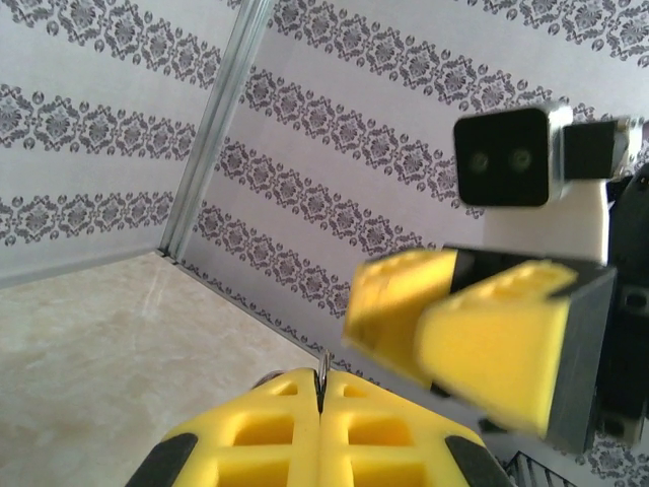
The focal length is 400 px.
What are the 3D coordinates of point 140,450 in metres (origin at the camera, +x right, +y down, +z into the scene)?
(-0.169, 0.194, 0.375)

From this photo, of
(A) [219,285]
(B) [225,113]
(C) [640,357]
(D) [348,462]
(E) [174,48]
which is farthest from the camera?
(A) [219,285]

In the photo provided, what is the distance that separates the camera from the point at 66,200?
55.5 centimetres

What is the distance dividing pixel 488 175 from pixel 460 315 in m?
0.09

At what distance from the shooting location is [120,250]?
701mm

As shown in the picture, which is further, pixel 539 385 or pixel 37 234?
pixel 37 234

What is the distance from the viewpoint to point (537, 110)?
0.15 meters

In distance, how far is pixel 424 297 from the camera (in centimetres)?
15.2

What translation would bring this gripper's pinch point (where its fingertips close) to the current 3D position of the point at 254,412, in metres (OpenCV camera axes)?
(-0.012, -0.004, -0.022)

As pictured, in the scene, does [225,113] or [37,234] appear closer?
[37,234]

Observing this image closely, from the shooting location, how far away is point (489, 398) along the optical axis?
0.340ft

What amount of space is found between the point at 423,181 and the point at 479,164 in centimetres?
47.4

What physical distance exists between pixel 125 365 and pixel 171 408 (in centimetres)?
7.8

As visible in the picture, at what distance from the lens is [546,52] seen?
0.55m

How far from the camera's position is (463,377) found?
105mm

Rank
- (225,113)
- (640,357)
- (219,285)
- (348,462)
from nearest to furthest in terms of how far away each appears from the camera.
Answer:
(348,462) → (640,357) → (225,113) → (219,285)

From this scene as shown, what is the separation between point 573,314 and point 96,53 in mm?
578

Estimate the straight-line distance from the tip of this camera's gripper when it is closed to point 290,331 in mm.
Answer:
679

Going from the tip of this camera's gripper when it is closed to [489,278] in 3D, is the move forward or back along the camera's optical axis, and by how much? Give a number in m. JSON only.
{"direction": "forward", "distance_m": 0.077}

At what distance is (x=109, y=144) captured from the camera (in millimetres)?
572

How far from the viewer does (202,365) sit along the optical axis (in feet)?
1.70

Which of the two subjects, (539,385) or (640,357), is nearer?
(539,385)

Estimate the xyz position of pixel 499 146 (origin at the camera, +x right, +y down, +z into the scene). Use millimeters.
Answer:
(76, -42, 165)

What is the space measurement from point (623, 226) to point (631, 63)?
47.0 centimetres

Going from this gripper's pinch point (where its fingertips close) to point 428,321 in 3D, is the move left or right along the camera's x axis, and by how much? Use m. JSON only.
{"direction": "right", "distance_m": 0.030}

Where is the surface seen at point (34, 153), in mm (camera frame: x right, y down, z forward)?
(-347, -114, 484)

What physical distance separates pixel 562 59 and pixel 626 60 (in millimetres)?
74
